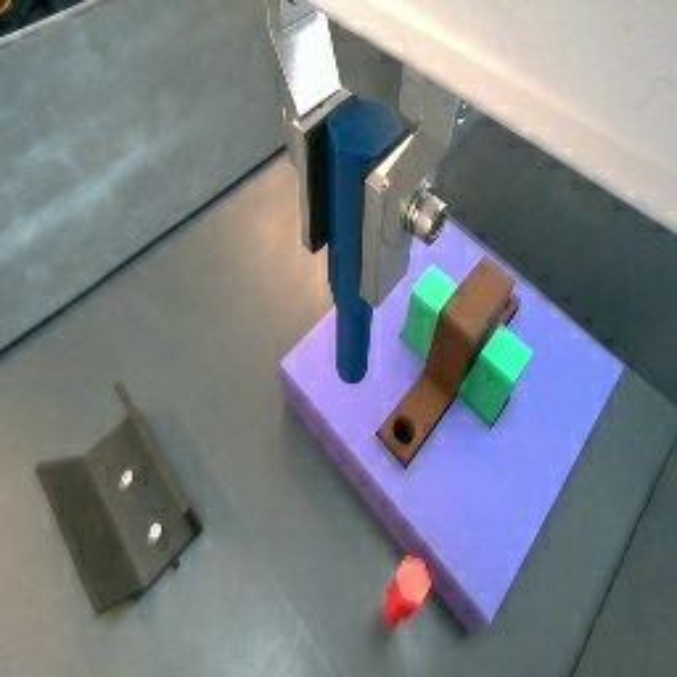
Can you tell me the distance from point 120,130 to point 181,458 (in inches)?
12.25

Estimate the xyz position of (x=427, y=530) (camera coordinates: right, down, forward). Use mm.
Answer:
(74, 111, 318)

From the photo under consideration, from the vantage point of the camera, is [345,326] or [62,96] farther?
[62,96]

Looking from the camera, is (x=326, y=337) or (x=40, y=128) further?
(x=40, y=128)

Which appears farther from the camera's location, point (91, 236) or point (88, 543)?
point (91, 236)

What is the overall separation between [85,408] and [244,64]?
15.40 inches

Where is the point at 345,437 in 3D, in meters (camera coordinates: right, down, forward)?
(0.012, 0.063, 0.351)

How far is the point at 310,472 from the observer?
393 millimetres

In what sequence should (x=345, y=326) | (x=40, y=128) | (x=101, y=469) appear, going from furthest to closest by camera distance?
1. (x=40, y=128)
2. (x=101, y=469)
3. (x=345, y=326)

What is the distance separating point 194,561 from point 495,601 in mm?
246

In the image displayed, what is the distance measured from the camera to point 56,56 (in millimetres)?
459

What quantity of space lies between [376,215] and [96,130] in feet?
1.608

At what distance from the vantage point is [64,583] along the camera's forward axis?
0.348 meters

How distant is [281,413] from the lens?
419 millimetres

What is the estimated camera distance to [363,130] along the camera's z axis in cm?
12.5

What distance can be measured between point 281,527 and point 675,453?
38.1 centimetres

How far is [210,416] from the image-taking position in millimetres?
416

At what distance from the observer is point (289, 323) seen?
0.466 m

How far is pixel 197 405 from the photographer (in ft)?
1.384

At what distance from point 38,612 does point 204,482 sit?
149 mm

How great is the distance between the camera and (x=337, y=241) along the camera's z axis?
13.9 centimetres

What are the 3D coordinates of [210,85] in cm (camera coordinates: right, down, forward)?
(-16.0, -25.1, 54.4)

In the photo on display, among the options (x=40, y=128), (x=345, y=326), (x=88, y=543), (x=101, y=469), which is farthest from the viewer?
(x=40, y=128)
